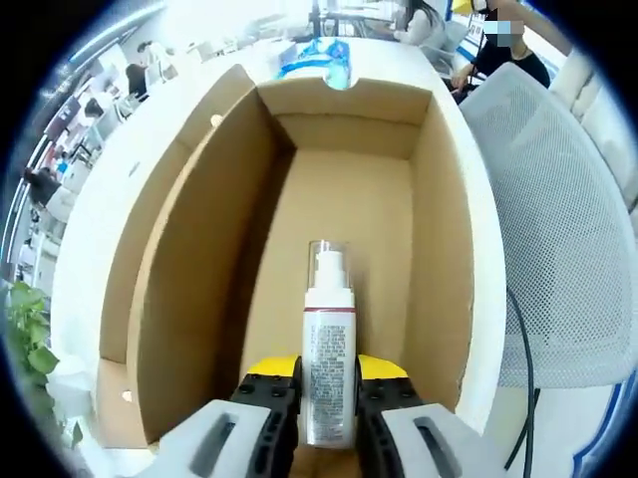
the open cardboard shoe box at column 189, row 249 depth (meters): 0.111
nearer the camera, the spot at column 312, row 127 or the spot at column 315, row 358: spot at column 315, row 358
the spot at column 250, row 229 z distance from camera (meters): 0.182
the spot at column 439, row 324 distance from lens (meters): 0.096
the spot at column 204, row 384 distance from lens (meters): 0.122
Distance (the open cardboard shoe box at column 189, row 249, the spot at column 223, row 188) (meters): 0.053
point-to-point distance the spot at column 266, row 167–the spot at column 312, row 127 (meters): 0.060
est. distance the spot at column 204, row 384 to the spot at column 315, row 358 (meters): 0.106
